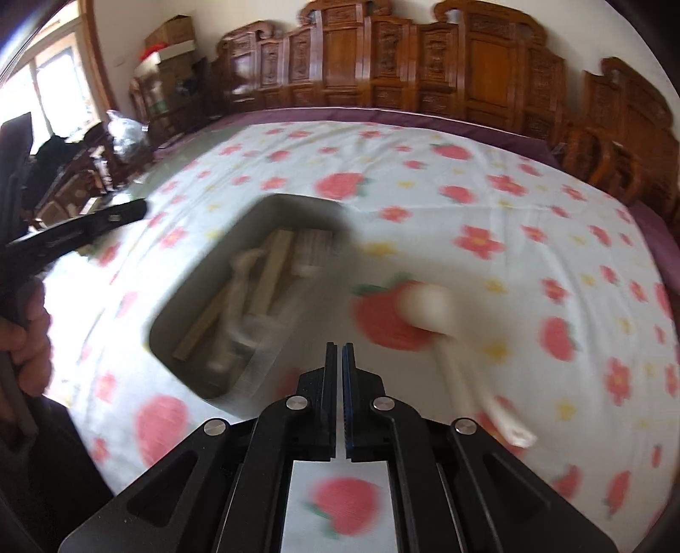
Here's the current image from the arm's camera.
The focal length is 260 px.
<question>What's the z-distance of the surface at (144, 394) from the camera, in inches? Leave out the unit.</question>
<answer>7.8</answer>
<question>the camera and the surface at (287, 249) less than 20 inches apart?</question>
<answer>Yes</answer>
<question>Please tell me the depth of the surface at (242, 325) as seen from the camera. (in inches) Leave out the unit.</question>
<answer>9.0</answer>
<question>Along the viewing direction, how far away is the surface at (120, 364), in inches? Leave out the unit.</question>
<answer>8.6</answer>
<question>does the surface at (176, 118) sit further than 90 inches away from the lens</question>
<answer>No</answer>
